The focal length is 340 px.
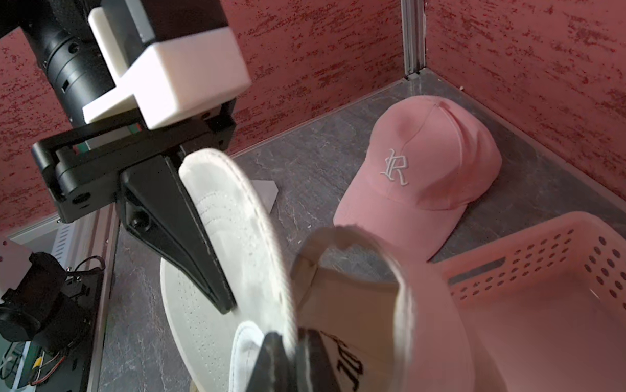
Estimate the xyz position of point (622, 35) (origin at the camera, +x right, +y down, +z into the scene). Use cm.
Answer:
(34.8, -17.1, 39.7)

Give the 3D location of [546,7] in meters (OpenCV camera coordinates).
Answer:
(0.313, -0.238, 0.462)

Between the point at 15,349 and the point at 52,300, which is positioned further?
the point at 15,349

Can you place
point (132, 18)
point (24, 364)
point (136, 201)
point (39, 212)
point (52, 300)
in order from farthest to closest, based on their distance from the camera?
point (39, 212) > point (24, 364) > point (52, 300) > point (136, 201) > point (132, 18)

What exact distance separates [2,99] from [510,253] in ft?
2.64

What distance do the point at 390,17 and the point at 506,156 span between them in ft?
1.22

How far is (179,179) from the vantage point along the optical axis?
163 millimetres

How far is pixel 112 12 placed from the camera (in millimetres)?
100

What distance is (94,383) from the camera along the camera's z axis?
1.531 ft

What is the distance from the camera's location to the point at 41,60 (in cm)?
18.0

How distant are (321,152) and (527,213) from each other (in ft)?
1.10

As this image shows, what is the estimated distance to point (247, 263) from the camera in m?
0.16

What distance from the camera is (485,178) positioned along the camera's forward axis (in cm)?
50.9

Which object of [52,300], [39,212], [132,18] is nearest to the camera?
[132,18]

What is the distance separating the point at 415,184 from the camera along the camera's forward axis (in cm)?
47.8

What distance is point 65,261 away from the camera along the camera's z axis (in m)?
0.62

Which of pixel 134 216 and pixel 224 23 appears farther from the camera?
pixel 134 216

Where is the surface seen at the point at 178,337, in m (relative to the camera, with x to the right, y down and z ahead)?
(-0.085, 0.081, 0.221)

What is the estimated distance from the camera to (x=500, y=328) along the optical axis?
1.339ft

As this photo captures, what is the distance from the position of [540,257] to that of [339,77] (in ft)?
1.70

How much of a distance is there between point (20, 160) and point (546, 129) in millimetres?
946

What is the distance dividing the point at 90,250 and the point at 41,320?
0.680ft

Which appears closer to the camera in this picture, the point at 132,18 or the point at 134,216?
the point at 132,18
